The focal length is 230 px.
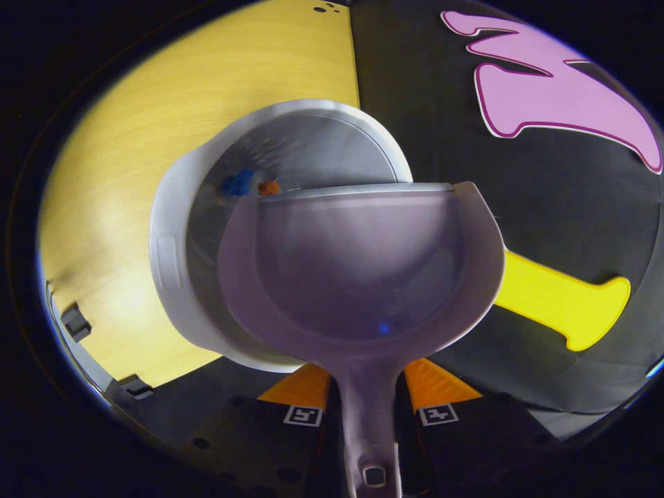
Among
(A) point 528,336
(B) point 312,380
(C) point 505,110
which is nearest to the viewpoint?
(B) point 312,380

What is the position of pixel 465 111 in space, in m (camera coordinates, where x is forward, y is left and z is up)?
(0.206, -0.170, 0.219)

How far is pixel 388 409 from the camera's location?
0.07 m

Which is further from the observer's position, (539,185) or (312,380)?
(539,185)

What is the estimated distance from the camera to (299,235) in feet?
0.57

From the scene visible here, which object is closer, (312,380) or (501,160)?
(312,380)

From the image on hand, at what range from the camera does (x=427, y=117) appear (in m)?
0.27

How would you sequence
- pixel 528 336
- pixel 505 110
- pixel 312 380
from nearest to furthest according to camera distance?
pixel 312 380 < pixel 505 110 < pixel 528 336

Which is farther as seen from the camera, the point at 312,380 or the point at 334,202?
the point at 334,202

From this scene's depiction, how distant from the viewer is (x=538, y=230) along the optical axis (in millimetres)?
184

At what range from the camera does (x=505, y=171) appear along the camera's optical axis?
198 millimetres

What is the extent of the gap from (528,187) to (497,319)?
227mm

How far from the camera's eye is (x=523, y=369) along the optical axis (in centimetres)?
21.4

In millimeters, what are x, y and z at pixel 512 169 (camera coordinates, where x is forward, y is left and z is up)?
(189, -217, 116)

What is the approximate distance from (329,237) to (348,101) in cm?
40.8

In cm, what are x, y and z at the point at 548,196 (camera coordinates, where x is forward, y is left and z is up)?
(15.8, -24.7, 7.4)

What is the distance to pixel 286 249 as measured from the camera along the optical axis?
0.570 ft

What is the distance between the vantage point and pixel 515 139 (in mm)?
166

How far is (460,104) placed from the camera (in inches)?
8.05

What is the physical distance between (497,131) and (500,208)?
0.395 ft

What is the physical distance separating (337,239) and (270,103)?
1.086 feet

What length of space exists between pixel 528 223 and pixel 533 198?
3.8cm

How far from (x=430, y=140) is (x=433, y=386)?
1.156 ft
